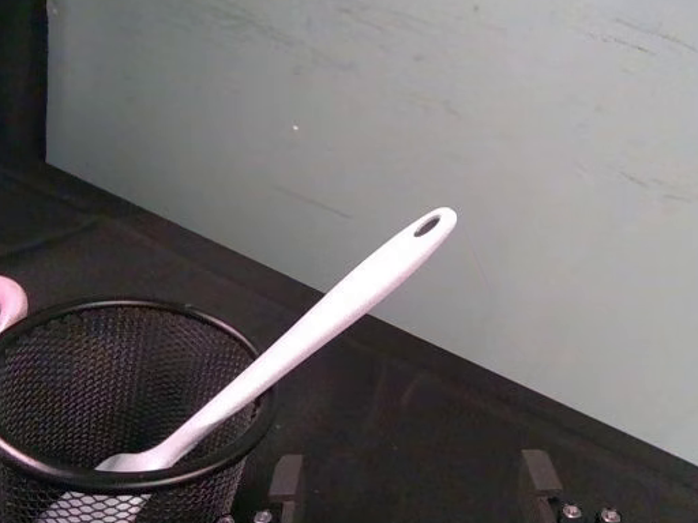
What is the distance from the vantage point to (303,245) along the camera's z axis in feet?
2.655

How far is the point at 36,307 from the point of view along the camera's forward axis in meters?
0.355

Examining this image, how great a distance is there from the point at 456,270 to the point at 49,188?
19.39 inches

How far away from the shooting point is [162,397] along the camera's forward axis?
0.226 m

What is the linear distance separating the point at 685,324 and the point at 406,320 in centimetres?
36.9

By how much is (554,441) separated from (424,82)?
465 mm

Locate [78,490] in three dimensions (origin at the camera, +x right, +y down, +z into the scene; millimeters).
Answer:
(-70, 60, 141)

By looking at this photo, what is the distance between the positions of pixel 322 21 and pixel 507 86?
0.247 m

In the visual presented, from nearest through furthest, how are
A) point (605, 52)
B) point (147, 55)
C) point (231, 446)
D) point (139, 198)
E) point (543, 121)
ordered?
point (231, 446) < point (605, 52) < point (543, 121) < point (147, 55) < point (139, 198)

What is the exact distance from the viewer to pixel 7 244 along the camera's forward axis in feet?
1.287

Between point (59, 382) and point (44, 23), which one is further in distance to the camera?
point (44, 23)

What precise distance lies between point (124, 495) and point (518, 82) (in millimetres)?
617

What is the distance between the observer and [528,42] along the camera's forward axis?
24.12 inches

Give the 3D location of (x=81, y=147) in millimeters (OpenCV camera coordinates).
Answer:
(-430, -183, 886)

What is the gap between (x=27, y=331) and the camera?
0.182 m

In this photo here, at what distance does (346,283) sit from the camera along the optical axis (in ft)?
0.622

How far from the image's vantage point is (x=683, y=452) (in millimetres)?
726

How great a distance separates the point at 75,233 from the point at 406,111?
16.72 inches

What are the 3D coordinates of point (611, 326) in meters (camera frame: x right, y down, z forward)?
(0.350, 0.086, 0.694)

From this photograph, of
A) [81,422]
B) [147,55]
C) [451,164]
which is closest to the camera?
[81,422]

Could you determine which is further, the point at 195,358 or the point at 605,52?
the point at 605,52

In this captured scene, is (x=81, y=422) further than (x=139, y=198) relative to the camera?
No

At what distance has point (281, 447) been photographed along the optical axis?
0.312 metres
